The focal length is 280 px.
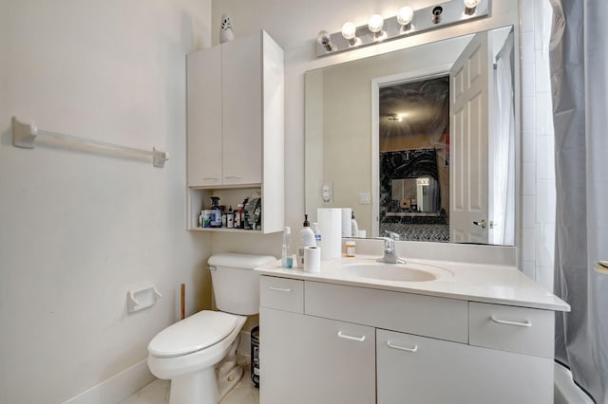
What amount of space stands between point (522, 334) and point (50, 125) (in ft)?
6.62

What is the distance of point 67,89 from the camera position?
4.27 feet

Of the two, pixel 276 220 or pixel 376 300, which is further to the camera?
pixel 276 220

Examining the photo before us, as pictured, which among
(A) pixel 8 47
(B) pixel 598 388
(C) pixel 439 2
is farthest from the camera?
(C) pixel 439 2

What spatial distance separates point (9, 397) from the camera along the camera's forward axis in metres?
1.13

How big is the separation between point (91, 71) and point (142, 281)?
116cm

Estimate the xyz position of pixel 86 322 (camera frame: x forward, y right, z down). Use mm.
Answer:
(1375, -1082, 604)

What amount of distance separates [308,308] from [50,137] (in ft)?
4.44

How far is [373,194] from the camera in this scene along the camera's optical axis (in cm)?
159

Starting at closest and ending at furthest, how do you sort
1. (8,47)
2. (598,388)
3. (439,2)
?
(598,388) → (8,47) → (439,2)

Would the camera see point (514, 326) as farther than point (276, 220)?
No

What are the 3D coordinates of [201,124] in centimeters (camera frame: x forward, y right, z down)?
(182, -67, -51)

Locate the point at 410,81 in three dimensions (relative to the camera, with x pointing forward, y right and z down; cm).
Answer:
(150, 58, -66)

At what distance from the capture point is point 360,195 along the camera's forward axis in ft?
5.31

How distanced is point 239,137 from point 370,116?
2.58 feet

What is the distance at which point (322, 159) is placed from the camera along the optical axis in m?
1.72

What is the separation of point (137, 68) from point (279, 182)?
1049mm

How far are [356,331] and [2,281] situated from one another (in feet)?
4.73

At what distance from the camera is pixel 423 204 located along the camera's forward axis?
1.47 metres

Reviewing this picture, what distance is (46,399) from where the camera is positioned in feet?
4.06

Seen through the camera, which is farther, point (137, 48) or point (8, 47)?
point (137, 48)

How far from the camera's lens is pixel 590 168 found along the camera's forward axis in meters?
0.83

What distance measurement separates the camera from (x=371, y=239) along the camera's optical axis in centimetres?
159
